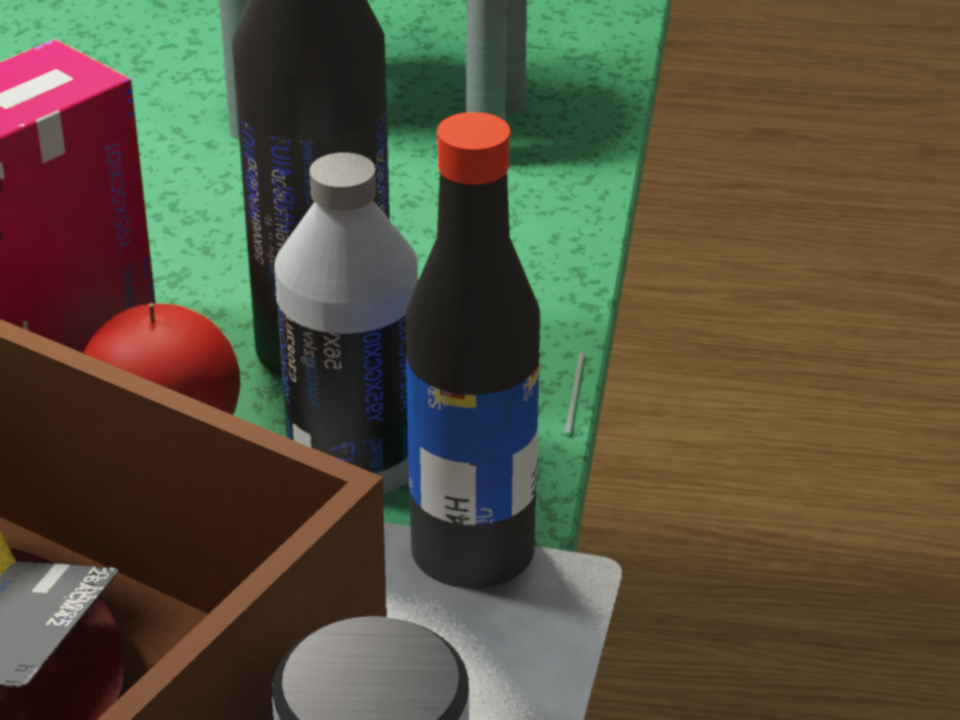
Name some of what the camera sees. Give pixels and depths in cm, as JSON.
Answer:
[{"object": "card", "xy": [42, 612], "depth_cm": 88.1}, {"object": "bottle", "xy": [347, 323], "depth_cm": 96.5}]

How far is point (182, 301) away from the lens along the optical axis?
3.828 feet

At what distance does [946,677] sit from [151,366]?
1.344m

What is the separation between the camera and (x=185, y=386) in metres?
1.008

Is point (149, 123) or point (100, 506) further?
point (149, 123)

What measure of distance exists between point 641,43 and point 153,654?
650 millimetres

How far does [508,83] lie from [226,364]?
14.78 inches

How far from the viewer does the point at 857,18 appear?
3.330 m

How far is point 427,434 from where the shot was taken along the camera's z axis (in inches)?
36.59

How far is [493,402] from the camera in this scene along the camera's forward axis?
910mm

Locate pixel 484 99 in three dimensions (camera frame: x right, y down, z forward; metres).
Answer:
(0.003, -0.158, 1.256)

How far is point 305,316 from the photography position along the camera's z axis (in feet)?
3.179

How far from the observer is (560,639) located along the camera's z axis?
94.7 cm

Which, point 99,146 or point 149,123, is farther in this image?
point 149,123

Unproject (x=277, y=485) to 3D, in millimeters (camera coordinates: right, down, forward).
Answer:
(-86, 53, 877)

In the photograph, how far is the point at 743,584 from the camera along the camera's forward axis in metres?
2.252

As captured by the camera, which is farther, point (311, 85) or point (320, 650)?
point (311, 85)

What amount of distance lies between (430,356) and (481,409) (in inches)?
1.32
